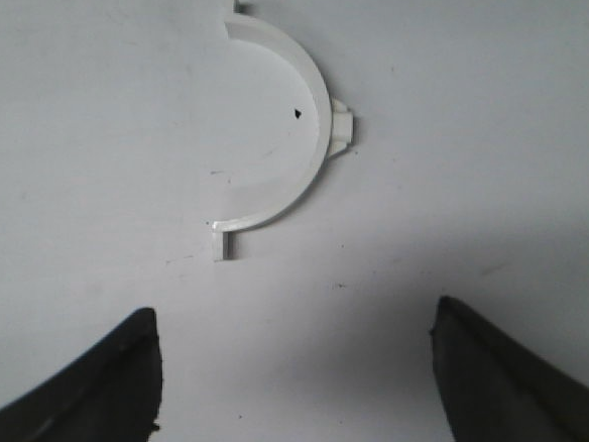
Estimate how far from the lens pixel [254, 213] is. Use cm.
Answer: 28.0 cm
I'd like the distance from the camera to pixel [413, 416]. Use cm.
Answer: 27.1 cm
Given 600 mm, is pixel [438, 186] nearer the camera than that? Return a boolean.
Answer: True
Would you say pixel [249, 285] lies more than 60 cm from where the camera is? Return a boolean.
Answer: False
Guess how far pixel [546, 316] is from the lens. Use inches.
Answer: 10.9 in
